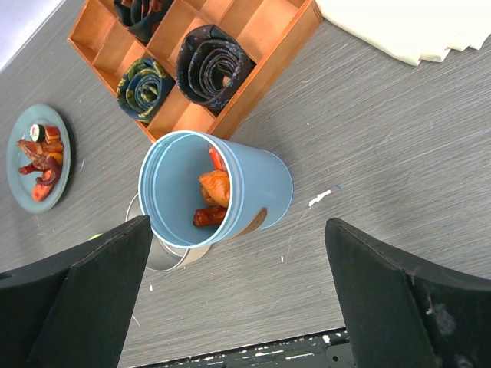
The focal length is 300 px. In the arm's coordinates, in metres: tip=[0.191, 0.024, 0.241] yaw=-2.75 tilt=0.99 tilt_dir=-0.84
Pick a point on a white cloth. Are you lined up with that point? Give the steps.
White cloth: at (415, 31)
Going straight down, the gripper lands at: (330, 208)
Error right in the picture ≈ 0.092 m
Error up in the picture ≈ 0.181 m
Picture right, in the arm's axes = (cos(yaw), sin(yaw)) = (cos(-2.75), sin(-2.75)) = (-0.924, -0.382)
Picture up, in the arm's axes = (-sin(yaw), cos(yaw)) = (0.382, -0.924)
Move = error right · picture right + error up · picture up = 0.092 · (-0.924, -0.382) + 0.181 · (0.382, -0.924) = (-0.016, -0.202) m
Goal = tip + move = (0.191, 0.024) + (-0.016, -0.202) = (0.175, -0.178) m
Length of the move = √((-0.016)² + (-0.202)²) = 0.203 m
Lined up (within 0.02 m)? 0.203 ≥ 0.02, so no
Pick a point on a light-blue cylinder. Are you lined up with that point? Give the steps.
Light-blue cylinder: at (176, 160)
Going straight down, the gripper lands at: (330, 208)
Error right in the picture ≈ -0.130 m
Error up in the picture ≈ 0.052 m
Picture right, in the arm's axes = (cos(yaw), sin(yaw)) = (cos(-2.75), sin(-2.75)) = (-0.924, -0.382)
Picture up, in the arm's axes = (-sin(yaw), cos(yaw)) = (0.382, -0.924)
Move = error right · picture right + error up · picture up = -0.130 · (-0.924, -0.382) + 0.052 · (0.382, -0.924) = (0.140, 0.002) m
Goal = tip + move = (0.191, 0.024) + (0.140, 0.002) = (0.331, 0.026) m
Length of the move = √(0.140² + 0.002²) = 0.140 m
Lined up (within 0.02 m)? 0.140 ≥ 0.02, so no
